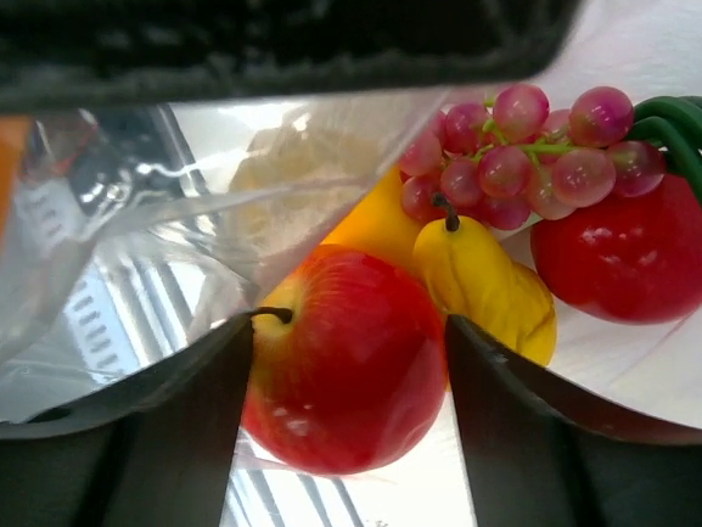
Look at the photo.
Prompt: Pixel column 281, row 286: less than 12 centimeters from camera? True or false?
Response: False.

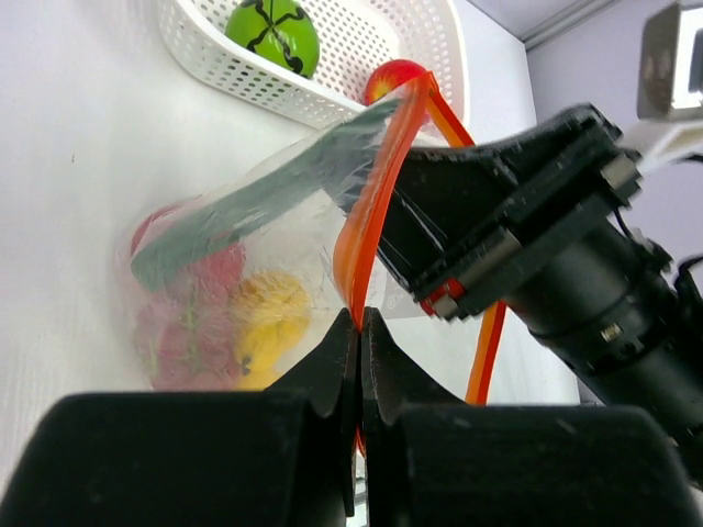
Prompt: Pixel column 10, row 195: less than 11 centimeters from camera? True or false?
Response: False.

